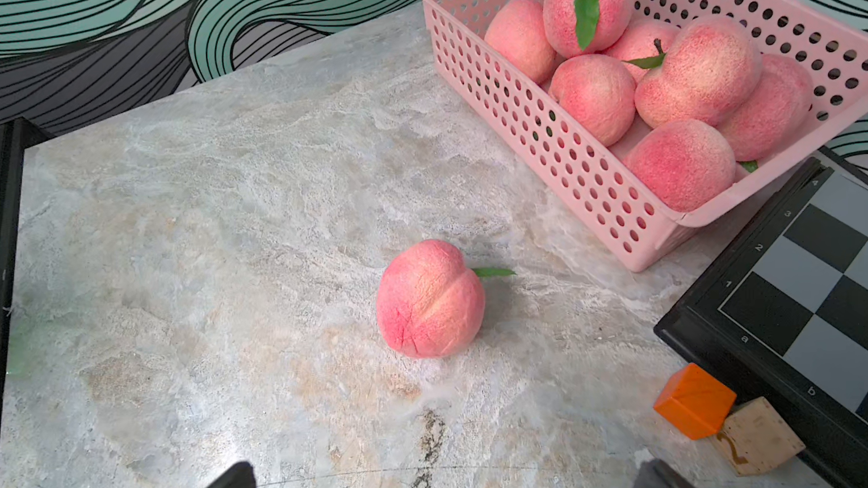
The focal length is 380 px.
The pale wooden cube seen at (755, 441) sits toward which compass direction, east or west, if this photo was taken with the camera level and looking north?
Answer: East.
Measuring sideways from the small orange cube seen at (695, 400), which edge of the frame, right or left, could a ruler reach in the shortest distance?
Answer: Right.
